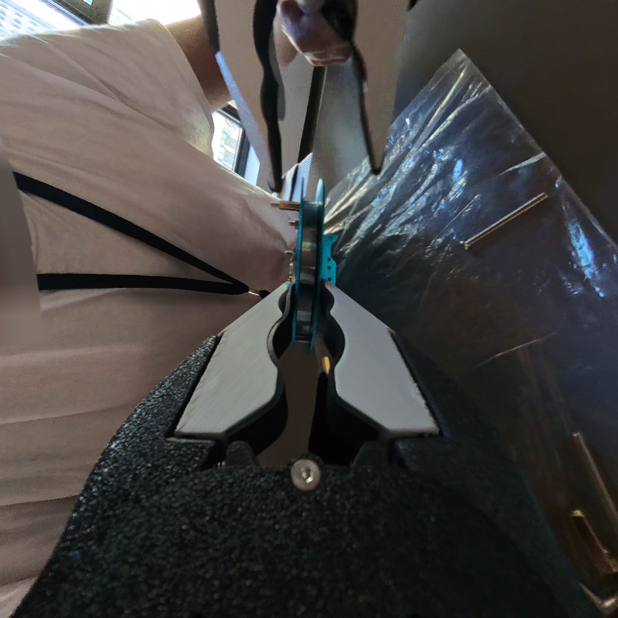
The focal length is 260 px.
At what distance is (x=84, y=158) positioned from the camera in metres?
0.256

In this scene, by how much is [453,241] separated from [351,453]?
0.484 ft

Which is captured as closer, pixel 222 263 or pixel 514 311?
pixel 514 311

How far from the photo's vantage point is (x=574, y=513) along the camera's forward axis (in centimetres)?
9.3

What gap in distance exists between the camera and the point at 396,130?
7.68 inches

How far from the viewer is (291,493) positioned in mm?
49

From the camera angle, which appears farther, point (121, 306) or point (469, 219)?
point (121, 306)

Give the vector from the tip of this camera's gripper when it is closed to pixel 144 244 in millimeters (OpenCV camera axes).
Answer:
(-176, -54, 125)

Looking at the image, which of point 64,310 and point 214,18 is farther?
point 64,310

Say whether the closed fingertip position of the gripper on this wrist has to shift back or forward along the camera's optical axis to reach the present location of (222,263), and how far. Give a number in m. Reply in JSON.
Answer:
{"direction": "forward", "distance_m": 0.195}

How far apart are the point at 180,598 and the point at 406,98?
0.876ft

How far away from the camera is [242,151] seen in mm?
1929

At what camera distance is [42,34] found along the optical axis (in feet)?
0.824

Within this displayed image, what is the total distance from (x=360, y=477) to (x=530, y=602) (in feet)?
0.089

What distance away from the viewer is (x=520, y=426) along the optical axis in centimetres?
11.0

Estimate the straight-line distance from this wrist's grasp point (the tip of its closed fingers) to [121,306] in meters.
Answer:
0.221

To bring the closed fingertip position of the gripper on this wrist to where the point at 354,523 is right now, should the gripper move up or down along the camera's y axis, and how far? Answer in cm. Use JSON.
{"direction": "down", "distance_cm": 5.2}

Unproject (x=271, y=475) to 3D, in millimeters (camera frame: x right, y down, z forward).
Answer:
(-7, 33, 51)

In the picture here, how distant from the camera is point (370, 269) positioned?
0.191m

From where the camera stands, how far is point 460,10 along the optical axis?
168mm

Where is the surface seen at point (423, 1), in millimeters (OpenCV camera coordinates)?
(86, -232, 195)

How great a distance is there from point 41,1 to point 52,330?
2.203 m

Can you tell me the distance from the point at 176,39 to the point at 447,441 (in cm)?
47.5

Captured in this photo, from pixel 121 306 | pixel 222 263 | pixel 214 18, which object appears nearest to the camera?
pixel 214 18

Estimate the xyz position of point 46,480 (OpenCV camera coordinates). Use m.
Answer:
(-0.222, 0.145, 0.220)

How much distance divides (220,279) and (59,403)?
0.192 meters

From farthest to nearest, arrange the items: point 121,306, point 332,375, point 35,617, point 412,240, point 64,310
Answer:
point 121,306, point 64,310, point 412,240, point 332,375, point 35,617
